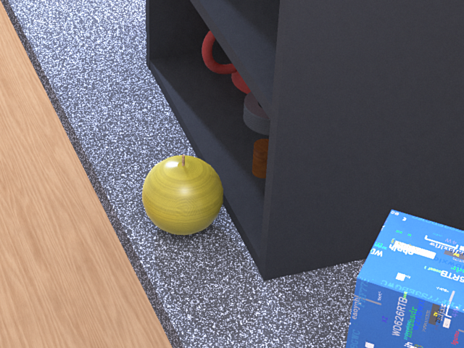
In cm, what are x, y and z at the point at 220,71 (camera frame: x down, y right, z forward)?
(-10.4, -1.2, 101.4)

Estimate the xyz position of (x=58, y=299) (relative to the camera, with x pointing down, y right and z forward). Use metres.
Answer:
(0.253, -0.349, 2.009)

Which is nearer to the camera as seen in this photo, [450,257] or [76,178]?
[450,257]

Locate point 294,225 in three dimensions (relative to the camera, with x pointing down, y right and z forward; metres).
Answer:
(0.041, 0.050, 0.796)

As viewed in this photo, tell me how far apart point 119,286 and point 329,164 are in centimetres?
133.5

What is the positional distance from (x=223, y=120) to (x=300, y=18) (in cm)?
31.3

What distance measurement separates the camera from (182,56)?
107.7 cm

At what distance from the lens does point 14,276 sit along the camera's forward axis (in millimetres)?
2057

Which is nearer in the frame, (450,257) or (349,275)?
(450,257)

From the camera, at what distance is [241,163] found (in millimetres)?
929

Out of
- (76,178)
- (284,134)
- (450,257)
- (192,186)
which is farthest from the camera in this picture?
(76,178)

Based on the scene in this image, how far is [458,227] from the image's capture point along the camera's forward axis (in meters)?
0.87

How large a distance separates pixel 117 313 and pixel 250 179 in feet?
3.73

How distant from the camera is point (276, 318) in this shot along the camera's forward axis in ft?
2.59

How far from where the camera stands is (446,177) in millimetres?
824

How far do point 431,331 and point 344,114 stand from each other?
0.23 m

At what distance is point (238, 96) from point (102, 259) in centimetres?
115.3

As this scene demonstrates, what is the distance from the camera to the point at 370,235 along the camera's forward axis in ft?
2.74

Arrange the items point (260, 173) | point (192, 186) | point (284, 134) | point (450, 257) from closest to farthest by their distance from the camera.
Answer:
point (450, 257)
point (284, 134)
point (192, 186)
point (260, 173)

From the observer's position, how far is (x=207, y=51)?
99.4cm

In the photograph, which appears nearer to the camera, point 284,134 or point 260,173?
point 284,134

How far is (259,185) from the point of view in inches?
35.56

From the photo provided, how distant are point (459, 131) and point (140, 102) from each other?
14.17 inches
